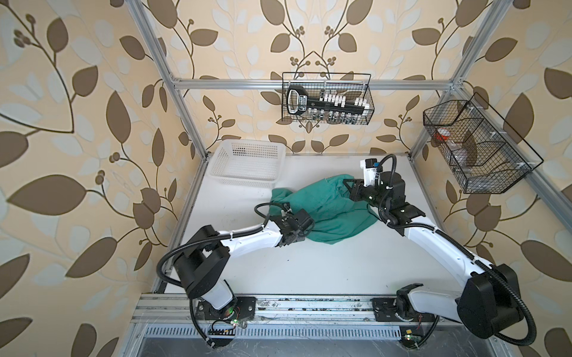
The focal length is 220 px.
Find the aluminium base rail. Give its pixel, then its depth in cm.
(163, 316), 75.1 cm
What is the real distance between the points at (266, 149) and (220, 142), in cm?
24.8
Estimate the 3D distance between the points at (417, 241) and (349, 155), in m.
0.743
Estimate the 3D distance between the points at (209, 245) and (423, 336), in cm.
73.9
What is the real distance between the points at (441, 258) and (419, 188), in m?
0.673
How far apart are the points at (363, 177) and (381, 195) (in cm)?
10.1
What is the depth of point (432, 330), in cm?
70.8
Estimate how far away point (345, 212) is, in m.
0.961
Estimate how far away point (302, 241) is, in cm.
79.2
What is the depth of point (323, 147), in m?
1.236
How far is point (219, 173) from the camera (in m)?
1.101
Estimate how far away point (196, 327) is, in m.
0.716
